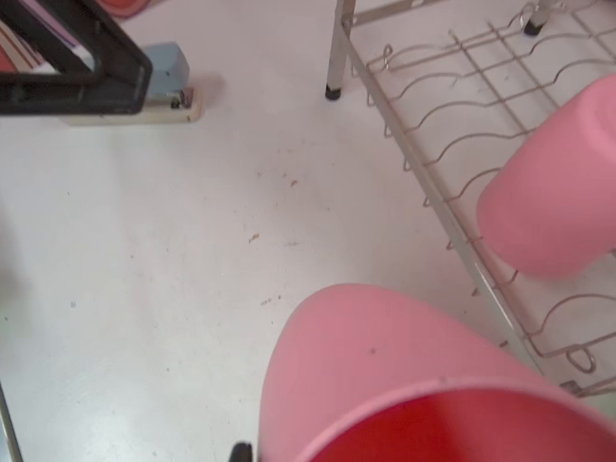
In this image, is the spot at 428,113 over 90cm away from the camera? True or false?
False
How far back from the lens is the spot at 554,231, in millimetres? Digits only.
248
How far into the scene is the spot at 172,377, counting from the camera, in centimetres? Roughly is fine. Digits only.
30
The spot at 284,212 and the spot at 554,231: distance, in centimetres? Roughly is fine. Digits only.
20
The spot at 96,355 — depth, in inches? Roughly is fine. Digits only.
12
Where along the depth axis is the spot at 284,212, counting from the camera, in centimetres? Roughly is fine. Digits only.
36
